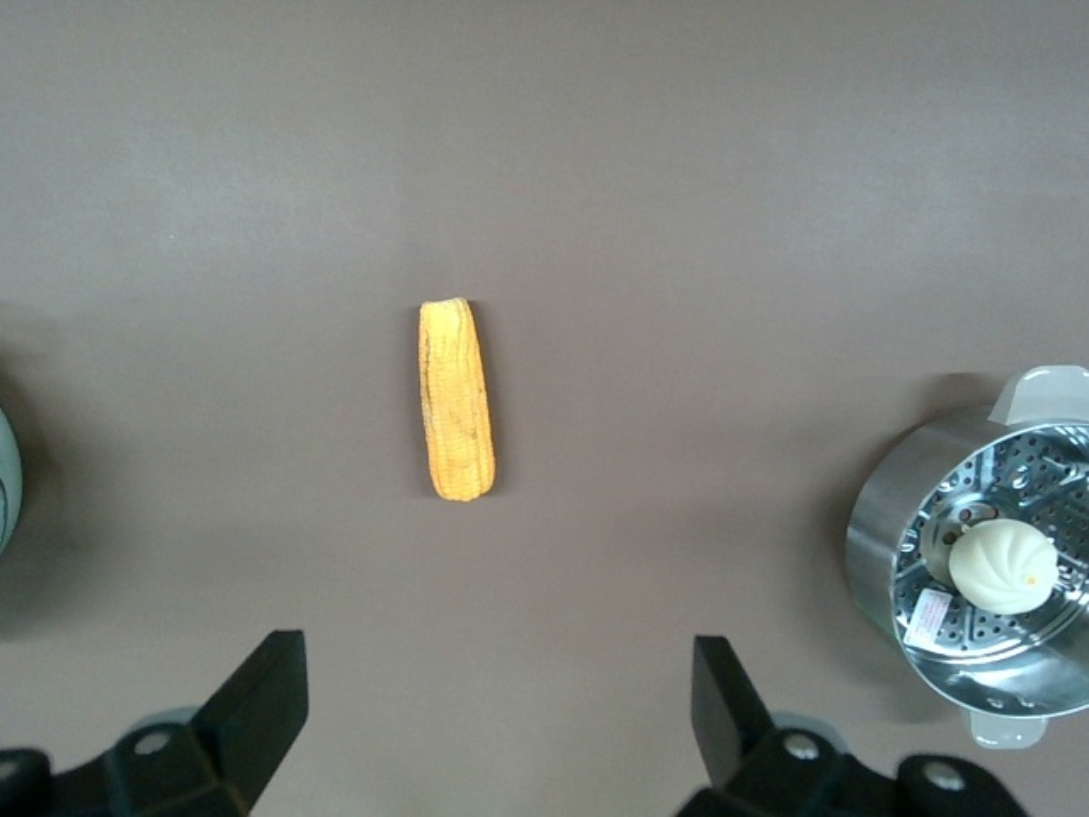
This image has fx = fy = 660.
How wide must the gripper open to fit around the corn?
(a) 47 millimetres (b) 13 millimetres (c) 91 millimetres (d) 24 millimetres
a
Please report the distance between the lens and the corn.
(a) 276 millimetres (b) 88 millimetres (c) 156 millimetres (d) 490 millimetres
d
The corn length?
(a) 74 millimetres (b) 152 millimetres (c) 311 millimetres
b
